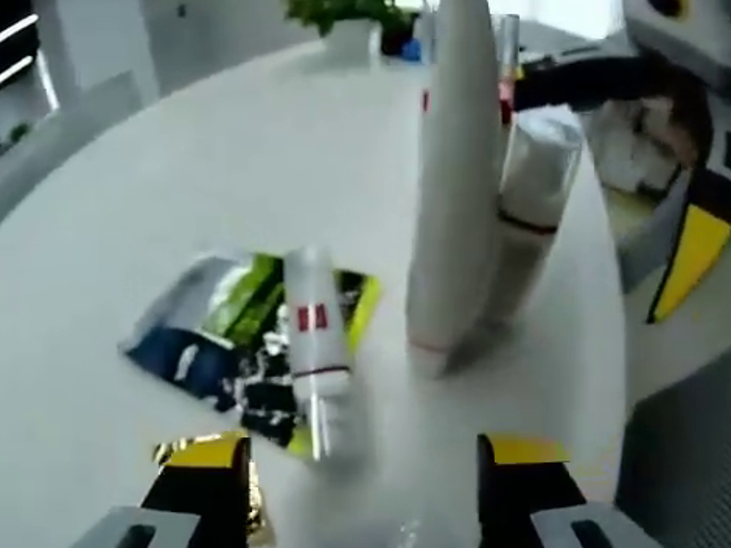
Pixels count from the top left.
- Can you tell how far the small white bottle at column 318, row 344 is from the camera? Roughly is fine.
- 15 centimeters
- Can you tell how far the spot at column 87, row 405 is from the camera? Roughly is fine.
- 15 centimeters
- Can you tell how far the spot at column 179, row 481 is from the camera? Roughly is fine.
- 7 centimeters
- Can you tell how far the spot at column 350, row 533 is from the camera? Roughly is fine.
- 11 centimeters
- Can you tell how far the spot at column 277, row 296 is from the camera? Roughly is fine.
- 21 centimeters
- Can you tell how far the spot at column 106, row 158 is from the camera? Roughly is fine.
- 49 centimeters
